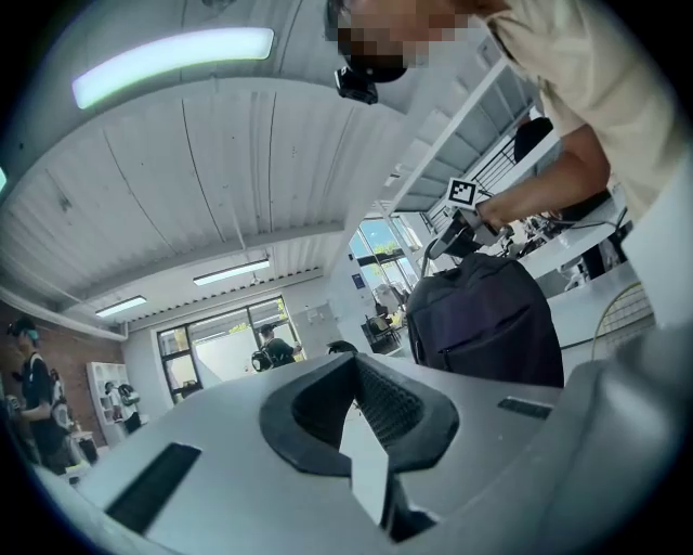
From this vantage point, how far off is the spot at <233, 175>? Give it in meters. Roughly 1.27 m from the viewpoint.
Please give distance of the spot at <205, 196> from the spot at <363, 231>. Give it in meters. It's about 5.24 m.
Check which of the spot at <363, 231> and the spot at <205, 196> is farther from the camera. The spot at <363, 231> is more distant.
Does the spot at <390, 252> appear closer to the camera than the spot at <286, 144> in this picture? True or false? false
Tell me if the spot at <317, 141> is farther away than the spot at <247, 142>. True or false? true
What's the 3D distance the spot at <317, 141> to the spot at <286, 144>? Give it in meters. Best guess: 0.32 m.
